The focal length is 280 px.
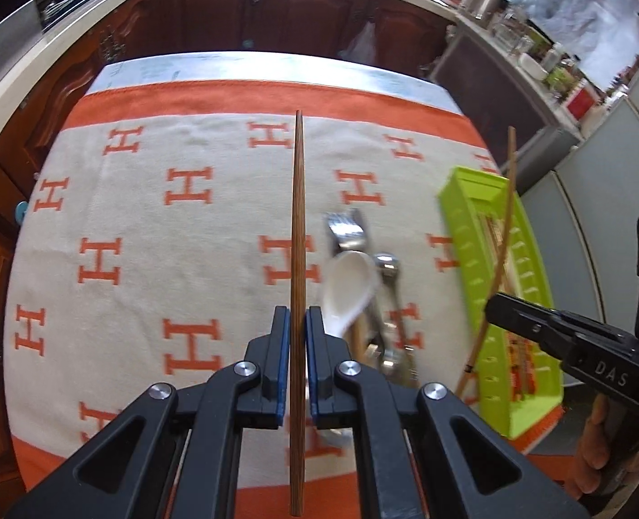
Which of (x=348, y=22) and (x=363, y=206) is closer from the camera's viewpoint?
(x=363, y=206)

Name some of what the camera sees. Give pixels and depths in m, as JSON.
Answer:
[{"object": "dark brown chopstick", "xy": [297, 226], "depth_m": 0.142}]

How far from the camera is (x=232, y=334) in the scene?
202 mm

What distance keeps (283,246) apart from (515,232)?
0.984ft

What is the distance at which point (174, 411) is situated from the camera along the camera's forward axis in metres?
0.06

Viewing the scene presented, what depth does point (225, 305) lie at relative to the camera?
0.21 m

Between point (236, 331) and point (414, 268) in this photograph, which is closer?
point (236, 331)

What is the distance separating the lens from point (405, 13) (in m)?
0.68

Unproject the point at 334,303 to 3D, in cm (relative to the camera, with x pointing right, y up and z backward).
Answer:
(1.2, -3.6, -22.7)

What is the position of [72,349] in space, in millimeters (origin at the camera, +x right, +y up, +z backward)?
(-204, -82, -155)

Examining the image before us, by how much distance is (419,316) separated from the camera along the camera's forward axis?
248 mm

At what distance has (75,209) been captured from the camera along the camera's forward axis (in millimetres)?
195

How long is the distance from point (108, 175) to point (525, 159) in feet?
3.02

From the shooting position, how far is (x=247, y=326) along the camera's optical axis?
0.680 ft

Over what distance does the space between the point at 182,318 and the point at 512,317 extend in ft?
0.76

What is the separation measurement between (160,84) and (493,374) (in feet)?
1.74

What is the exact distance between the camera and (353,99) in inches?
13.76
